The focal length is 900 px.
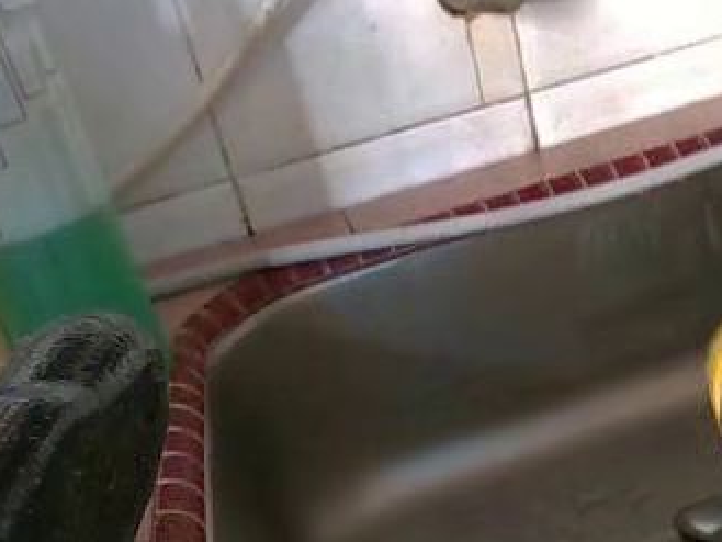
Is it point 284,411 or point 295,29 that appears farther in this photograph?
point 295,29

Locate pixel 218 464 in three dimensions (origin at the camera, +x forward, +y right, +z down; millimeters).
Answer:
(354, -58, 79)

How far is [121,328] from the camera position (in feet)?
0.312

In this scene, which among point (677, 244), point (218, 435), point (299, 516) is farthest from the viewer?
point (677, 244)

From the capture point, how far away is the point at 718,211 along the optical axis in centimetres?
50.4

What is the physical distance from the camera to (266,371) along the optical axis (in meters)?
0.452

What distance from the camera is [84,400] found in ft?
0.259

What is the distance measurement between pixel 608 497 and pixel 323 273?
199mm

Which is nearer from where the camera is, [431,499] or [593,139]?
[431,499]

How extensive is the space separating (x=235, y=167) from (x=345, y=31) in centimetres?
10.5

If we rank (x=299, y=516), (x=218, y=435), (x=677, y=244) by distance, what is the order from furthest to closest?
(x=677, y=244) → (x=299, y=516) → (x=218, y=435)

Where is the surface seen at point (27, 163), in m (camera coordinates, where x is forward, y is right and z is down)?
(0.337, -0.126, -0.040)

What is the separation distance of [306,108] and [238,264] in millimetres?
114

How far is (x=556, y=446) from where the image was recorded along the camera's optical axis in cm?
51.3

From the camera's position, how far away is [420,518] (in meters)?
0.486

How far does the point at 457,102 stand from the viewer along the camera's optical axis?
556 mm

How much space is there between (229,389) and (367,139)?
203 millimetres

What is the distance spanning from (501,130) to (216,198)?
185 mm

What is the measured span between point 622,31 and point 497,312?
0.206 meters

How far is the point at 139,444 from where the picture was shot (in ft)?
0.298

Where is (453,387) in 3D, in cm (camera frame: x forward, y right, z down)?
(51.0, 5.4, 6.9)

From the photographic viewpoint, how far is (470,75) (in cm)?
55.2

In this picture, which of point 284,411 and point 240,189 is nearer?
point 284,411
